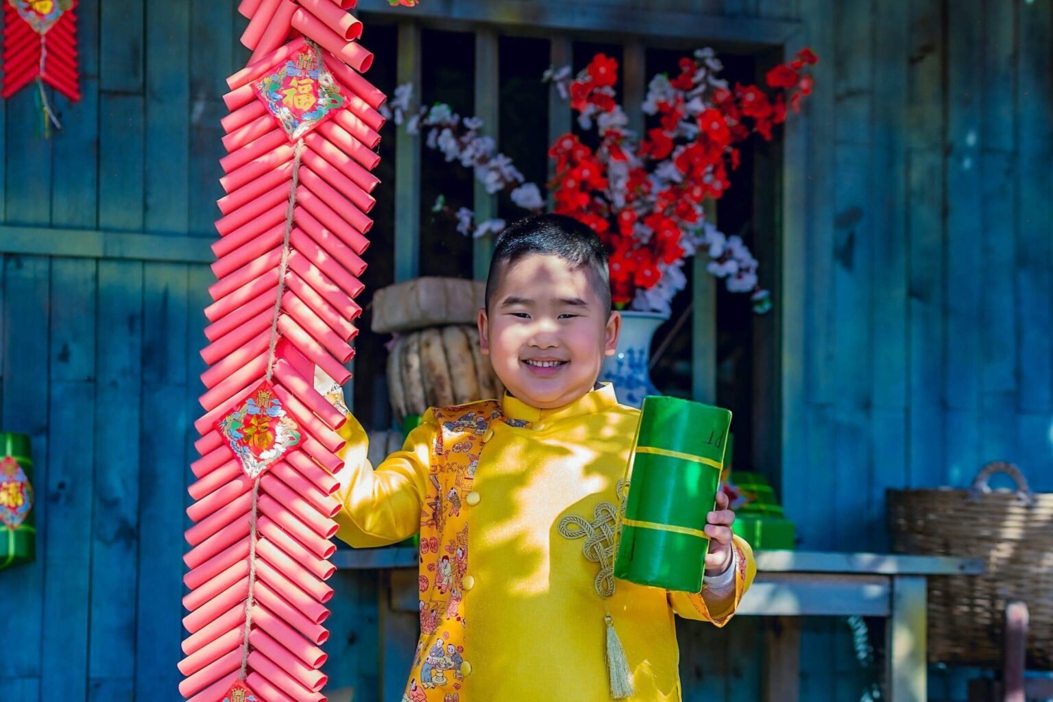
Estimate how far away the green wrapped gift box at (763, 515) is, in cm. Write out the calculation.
Opposite edges: (757, 473), (757, 550)
True span: about 21.3 cm
Span in the image = 550 - 473 = 77 px
Focal length: about 1350 px
Distance from the camera = focal length * true span / span in the image = 1350 * 21.3 / 77 = 373.4 cm
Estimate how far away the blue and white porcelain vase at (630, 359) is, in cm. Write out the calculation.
Opposite edges: (638, 311), (627, 405)
True span: about 27.2 cm
Span in the image = sqrt((638 - 627)^2 + (405 - 311)^2) = 95 px
Distance from the camera = focal length * true span / span in the image = 1350 * 27.2 / 95 = 386.5 cm
